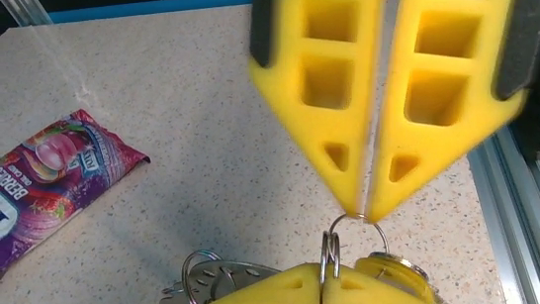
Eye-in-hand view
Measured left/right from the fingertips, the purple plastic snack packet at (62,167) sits 10 in to the left.
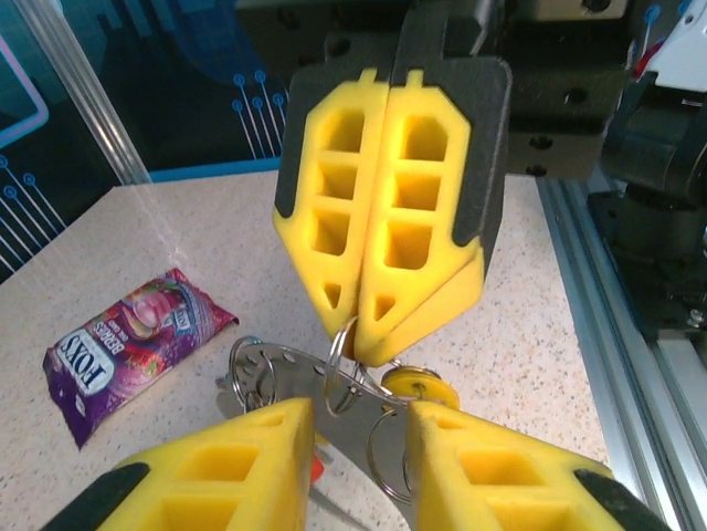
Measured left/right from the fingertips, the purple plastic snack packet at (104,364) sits 9 in to the left.
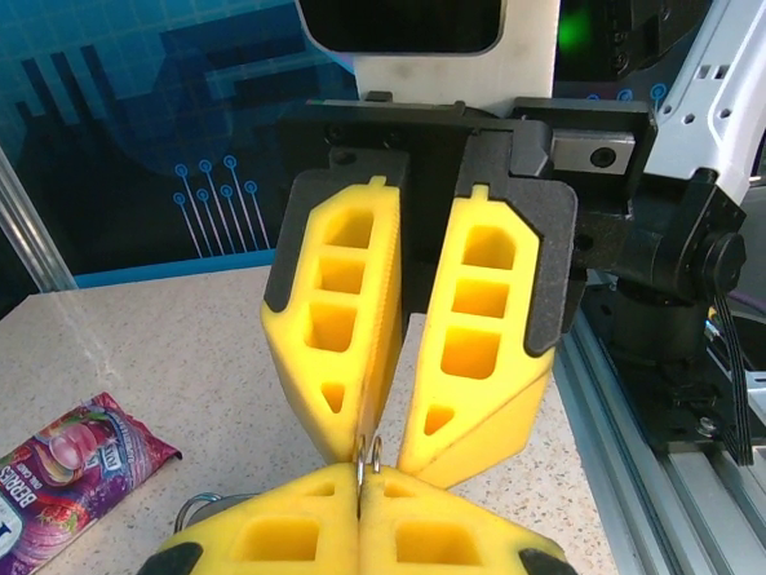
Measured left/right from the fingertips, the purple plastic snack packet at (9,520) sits 10 in to the left.
